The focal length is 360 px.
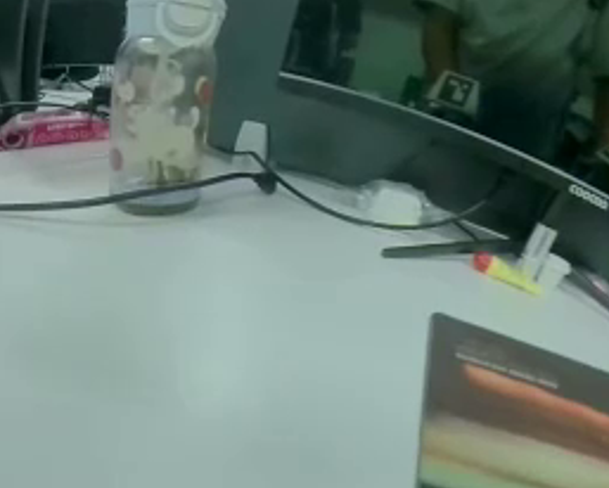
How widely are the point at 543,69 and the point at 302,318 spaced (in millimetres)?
287

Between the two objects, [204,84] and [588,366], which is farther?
[204,84]

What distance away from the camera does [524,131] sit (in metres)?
0.288

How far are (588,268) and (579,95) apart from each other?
0.823ft

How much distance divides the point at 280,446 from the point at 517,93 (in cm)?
32.5

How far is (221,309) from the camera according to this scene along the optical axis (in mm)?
202

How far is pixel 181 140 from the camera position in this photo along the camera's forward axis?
0.292 m

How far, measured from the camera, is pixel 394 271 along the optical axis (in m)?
0.285

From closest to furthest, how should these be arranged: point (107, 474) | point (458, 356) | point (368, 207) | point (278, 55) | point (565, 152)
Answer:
point (107, 474)
point (458, 356)
point (565, 152)
point (368, 207)
point (278, 55)

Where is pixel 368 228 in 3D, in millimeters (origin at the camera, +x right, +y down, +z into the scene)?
(63, -17, 366)

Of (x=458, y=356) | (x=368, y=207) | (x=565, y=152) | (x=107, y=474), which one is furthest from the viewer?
(x=368, y=207)

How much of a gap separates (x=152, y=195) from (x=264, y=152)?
231 mm

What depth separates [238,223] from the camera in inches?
12.54

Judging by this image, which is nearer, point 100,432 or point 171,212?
point 100,432

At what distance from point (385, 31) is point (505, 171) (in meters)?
0.169

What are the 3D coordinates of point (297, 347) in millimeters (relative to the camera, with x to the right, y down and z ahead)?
(-5, 51, 179)

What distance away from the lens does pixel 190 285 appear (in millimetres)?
220

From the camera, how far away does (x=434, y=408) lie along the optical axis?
0.470 feet

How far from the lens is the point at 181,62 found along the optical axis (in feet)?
0.868

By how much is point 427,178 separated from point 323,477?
37.5cm

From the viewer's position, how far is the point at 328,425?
133mm

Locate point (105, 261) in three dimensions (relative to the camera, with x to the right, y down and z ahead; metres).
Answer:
(-0.127, 0.006, 0.234)

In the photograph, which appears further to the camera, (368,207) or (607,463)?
(368,207)
